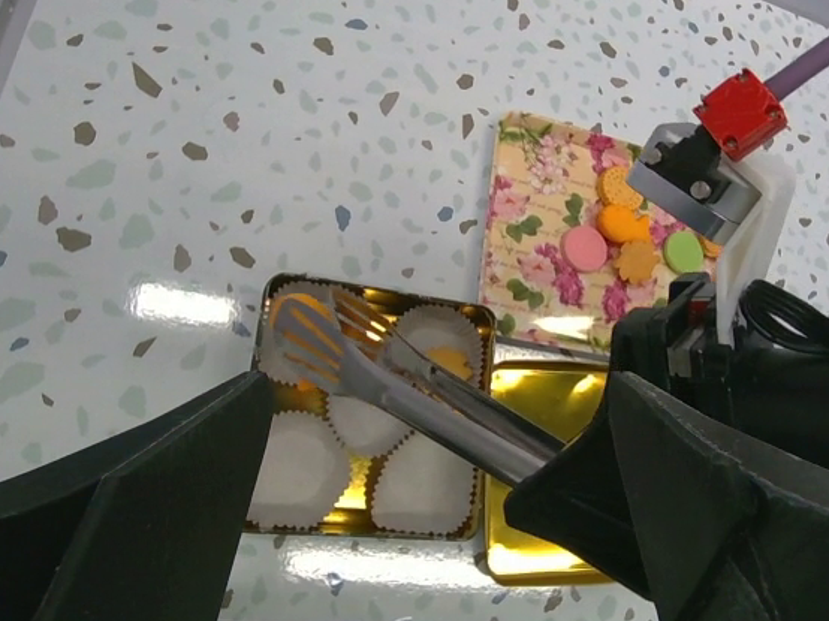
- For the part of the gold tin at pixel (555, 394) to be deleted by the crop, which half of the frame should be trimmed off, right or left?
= right
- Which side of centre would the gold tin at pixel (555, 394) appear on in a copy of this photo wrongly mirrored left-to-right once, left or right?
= left
